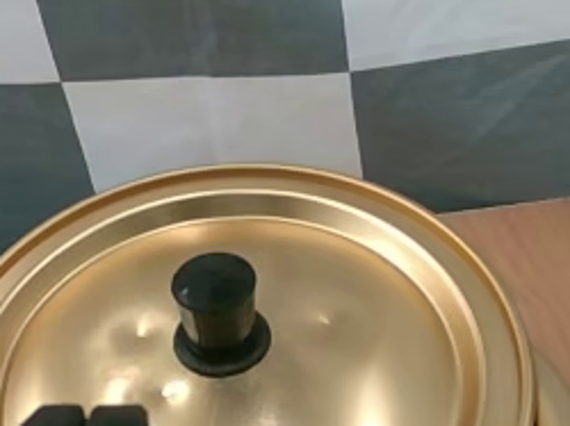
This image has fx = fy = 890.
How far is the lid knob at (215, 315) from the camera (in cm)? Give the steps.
True span ≈ 3.3 cm
Edge pixels: (201, 256), (230, 374)
Apparent span = sqrt((230 - 201)^2 + (374 - 256)^2) = 122 px
Distance = focal length * true span / apparent span = 890 * 3.3 / 122 = 24.1 cm
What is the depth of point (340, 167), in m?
0.46
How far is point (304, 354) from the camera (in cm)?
24.7
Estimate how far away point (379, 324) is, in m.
0.26
